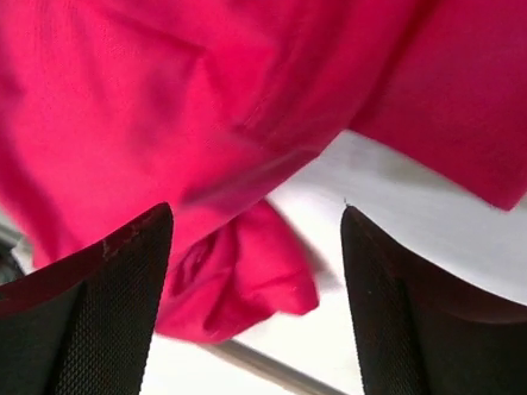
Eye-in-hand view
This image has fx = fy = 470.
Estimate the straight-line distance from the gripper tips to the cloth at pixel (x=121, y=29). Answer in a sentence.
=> From the fingertips, the distance to the cloth at pixel (x=121, y=29) comes to 6.9 cm.
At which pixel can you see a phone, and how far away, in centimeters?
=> I can't tell, because I don't see any phone.
